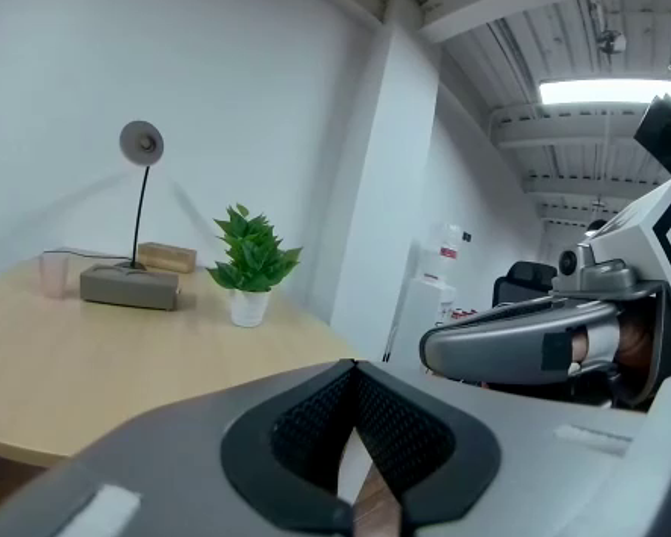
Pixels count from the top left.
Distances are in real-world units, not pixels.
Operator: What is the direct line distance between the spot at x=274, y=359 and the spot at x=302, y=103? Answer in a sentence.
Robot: The 3D distance between the spot at x=274, y=359 and the spot at x=302, y=103 comes to 1.23 metres.
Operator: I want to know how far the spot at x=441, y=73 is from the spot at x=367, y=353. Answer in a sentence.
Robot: Measured in 3D, the distance from the spot at x=441, y=73 to the spot at x=367, y=353 is 2.26 metres.
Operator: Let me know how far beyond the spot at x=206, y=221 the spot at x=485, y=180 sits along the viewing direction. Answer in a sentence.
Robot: From the viewpoint, the spot at x=485, y=180 is farther than the spot at x=206, y=221 by approximately 1.22 metres.
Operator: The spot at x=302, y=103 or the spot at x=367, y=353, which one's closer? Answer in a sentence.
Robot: In the depth comparison of the spot at x=367, y=353 and the spot at x=302, y=103, the closer one is the spot at x=302, y=103.
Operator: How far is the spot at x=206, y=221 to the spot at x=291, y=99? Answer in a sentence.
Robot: The distance of the spot at x=206, y=221 from the spot at x=291, y=99 is about 0.76 metres.
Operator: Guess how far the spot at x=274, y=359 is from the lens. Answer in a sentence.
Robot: In camera coordinates, the spot at x=274, y=359 has a depth of 0.43 metres.
